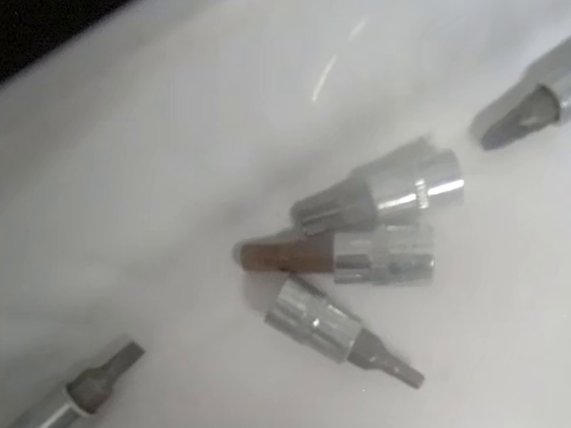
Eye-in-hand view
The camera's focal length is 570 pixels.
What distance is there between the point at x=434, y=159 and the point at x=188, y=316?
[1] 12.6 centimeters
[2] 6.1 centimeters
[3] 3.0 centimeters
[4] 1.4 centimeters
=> 2
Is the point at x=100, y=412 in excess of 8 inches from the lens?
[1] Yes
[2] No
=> 2
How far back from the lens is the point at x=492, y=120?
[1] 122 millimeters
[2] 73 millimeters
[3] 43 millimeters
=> 1
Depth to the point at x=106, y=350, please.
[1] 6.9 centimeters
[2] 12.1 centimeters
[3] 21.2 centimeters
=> 2
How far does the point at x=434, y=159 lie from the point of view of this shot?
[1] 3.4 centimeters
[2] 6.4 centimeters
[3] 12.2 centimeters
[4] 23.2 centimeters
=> 3
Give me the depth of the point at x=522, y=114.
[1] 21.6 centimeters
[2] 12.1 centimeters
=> 2
